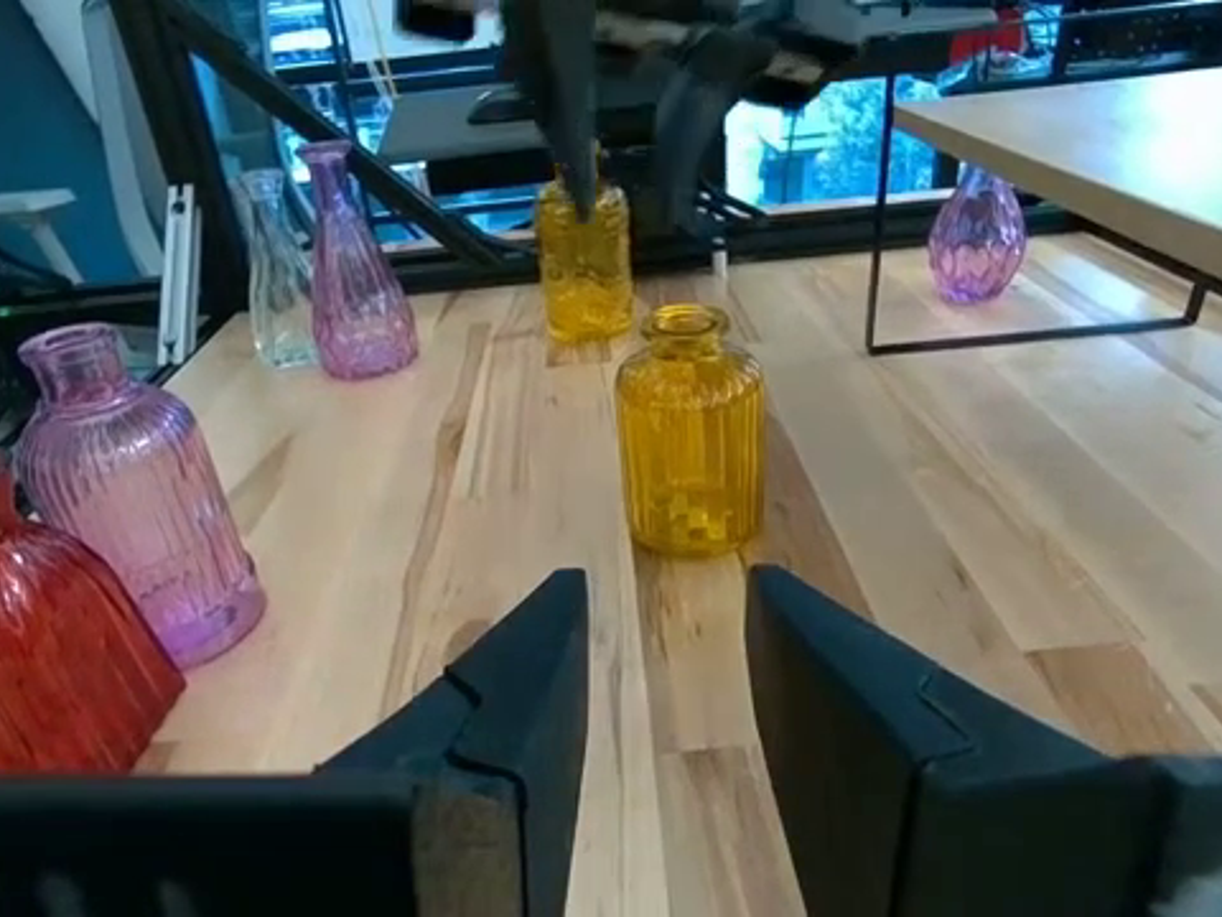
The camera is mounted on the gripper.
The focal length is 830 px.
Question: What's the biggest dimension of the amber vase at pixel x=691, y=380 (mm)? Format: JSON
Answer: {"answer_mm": 102}

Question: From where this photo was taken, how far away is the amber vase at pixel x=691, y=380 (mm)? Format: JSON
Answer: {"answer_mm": 320}

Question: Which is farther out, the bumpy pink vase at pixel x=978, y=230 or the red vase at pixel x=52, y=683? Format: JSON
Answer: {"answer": "bumpy pink vase"}

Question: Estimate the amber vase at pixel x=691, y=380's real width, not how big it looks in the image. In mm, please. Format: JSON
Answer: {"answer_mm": 58}

